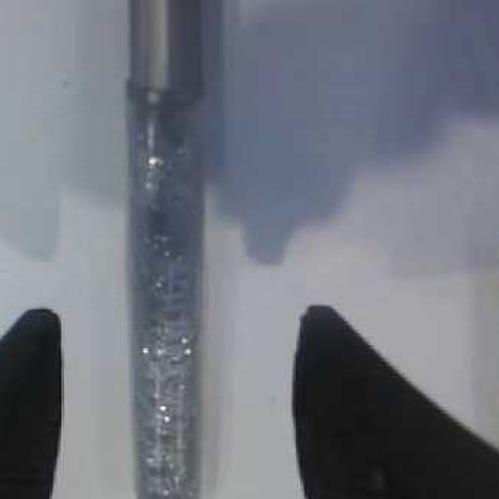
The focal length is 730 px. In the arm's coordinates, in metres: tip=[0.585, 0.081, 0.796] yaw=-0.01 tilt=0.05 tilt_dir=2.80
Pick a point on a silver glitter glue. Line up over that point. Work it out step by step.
Silver glitter glue: pixel (168, 278)
Where the gripper would land: (182, 285)
Error right in the picture: about -0.003 m
Error up in the picture: about 0.002 m
Picture right, in the arm's axes = (cos(yaw), sin(yaw)) = (cos(-0.01), sin(-0.01)) = (1.000, -0.010)
Picture up, in the arm's axes = (-sin(yaw), cos(yaw)) = (0.010, 1.000)
Move = error right * picture right + error up * picture up = -0.003 * (1.000, -0.010) + 0.002 * (0.010, 1.000) = (-0.003, 0.002) m
Goal = tip + move = (0.585, 0.081) + (-0.003, 0.002) = (0.582, 0.083) m
Length of the move = sqrt((-0.003)^2 + 0.002^2) = 0.004 m
Lined up before the move (within 0.02 m)? 0.004 < 0.02, so yes
